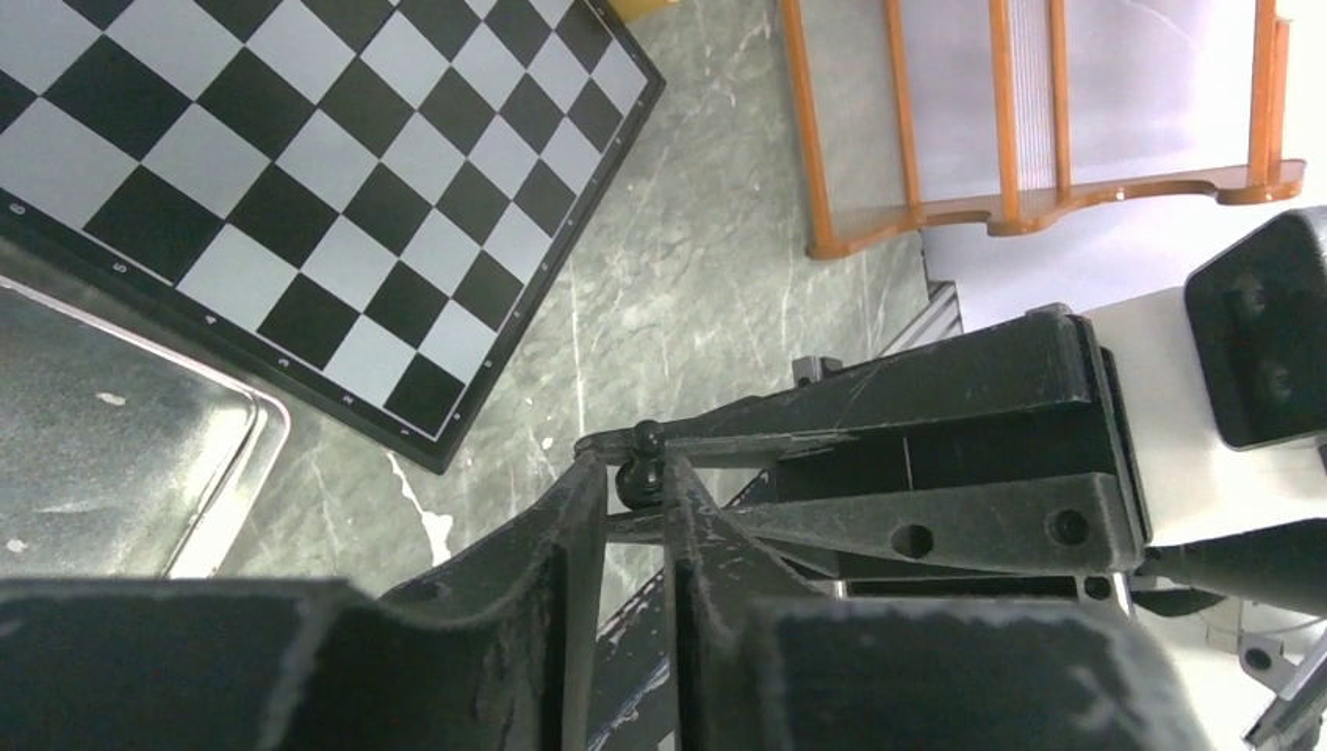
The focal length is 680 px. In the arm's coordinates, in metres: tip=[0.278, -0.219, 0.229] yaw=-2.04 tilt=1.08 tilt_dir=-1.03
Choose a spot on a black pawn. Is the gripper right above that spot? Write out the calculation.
Black pawn: at (642, 470)
Going straight down, the gripper lands at: (315, 399)
Offset right in the image ≈ 0.011 m
Offset up in the image ≈ -0.004 m
Image right, in the arm's axes = (cos(yaw), sin(yaw)) = (cos(-2.04), sin(-2.04)) = (-0.452, -0.892)
Image up, in the arm's axes = (-sin(yaw), cos(yaw)) = (0.892, -0.452)
Move = offset right · image right + offset up · image up = 0.011 · (-0.452, -0.892) + (-0.004) · (0.892, -0.452) = (-0.009, -0.008) m
Target = tip + move = (0.278, -0.219) + (-0.009, -0.008) = (0.269, -0.227) m
Distance to move = √((-0.009)² + (-0.008)²) = 0.012 m
Lined up (within 0.02 m)? 0.012 < 0.02, so yes
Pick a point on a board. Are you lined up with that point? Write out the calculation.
Board: at (310, 171)
Going straight down, the gripper lands at: (315, 399)
Offset right in the image ≈ -0.002 m
Offset up in the image ≈ 0.099 m
Image right, in the arm's axes = (cos(yaw), sin(yaw)) = (cos(-2.04), sin(-2.04)) = (-0.452, -0.892)
Image up, in the arm's axes = (-sin(yaw), cos(yaw)) = (0.892, -0.452)
Move = offset right · image right + offset up · image up = -0.002 · (-0.452, -0.892) + 0.099 · (0.892, -0.452) = (0.089, -0.043) m
Target = tip + move = (0.278, -0.219) + (0.089, -0.043) = (0.367, -0.262) m
Distance to move = √(0.089² + (-0.043)²) = 0.099 m
Lined up (within 0.02 m)? 0.099 ≥ 0.02, so no
